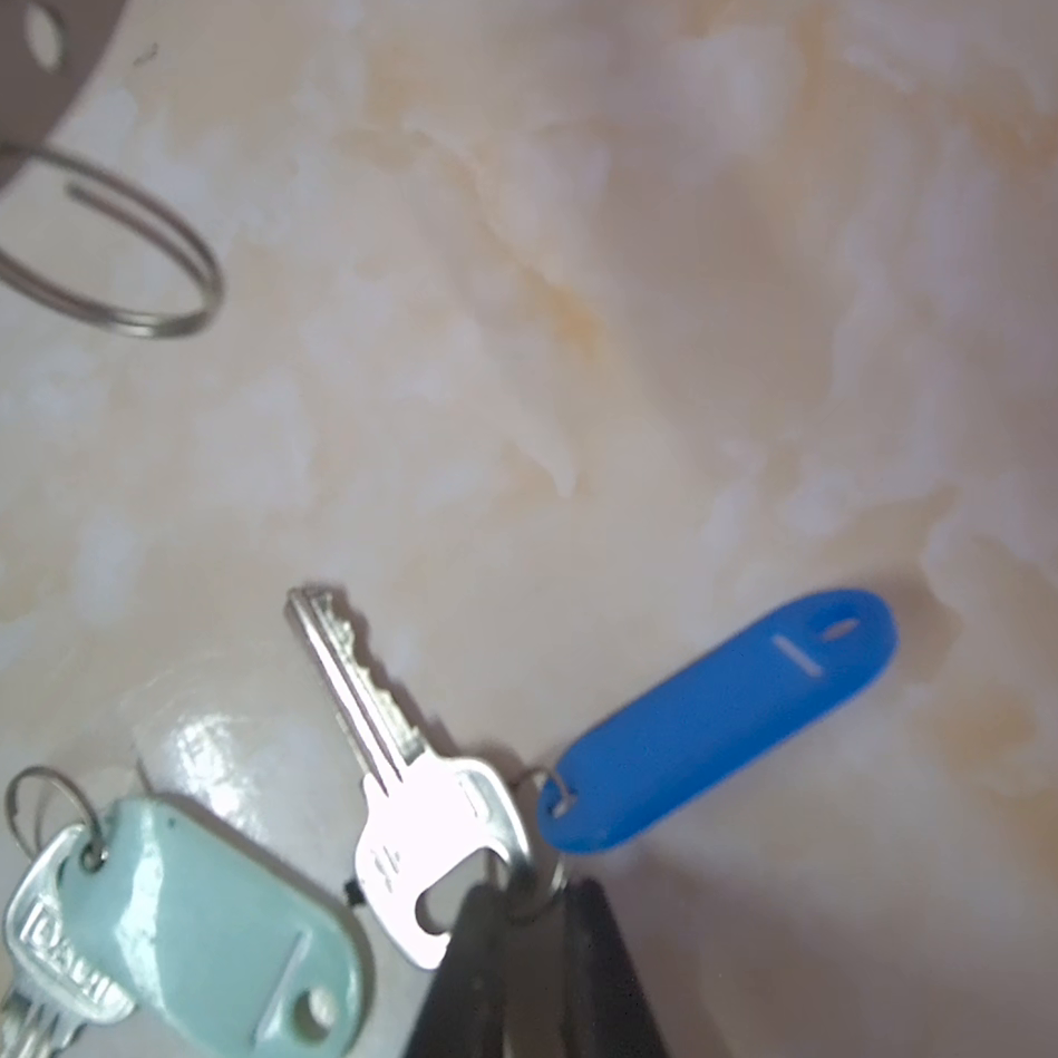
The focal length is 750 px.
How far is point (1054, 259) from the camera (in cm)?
10.9
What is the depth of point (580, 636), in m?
0.108
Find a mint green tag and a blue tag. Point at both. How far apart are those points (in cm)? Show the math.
Mint green tag: pixel (212, 939), depth ≈ 10.6 cm
Blue tag: pixel (806, 656), depth ≈ 9.8 cm
Gap across the image ≈ 9.0 cm
Depth gap = 10.6 - 9.8 = 0.8 cm
Distance = √(gap across the image² + depth gap²) = √(9.0² + 0.8²) = 9.0 cm
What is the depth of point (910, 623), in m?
0.101
